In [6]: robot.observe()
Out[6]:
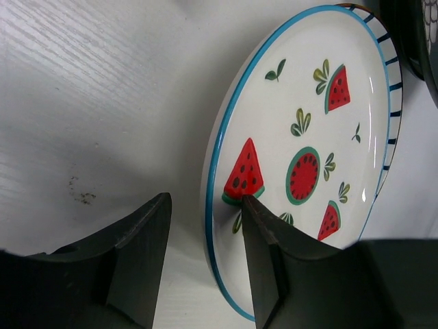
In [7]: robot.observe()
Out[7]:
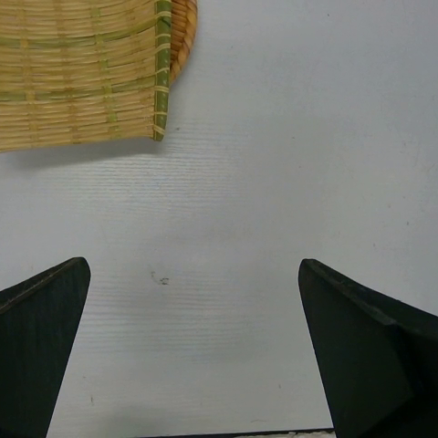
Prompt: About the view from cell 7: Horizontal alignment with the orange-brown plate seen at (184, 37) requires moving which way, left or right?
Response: Left

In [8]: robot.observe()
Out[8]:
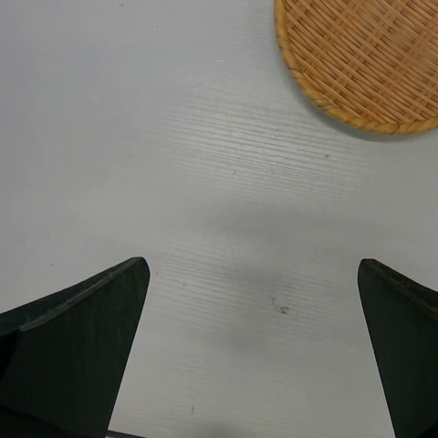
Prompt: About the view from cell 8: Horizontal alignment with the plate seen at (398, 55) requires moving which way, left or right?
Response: Right

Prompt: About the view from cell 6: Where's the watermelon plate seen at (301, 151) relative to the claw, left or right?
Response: Right

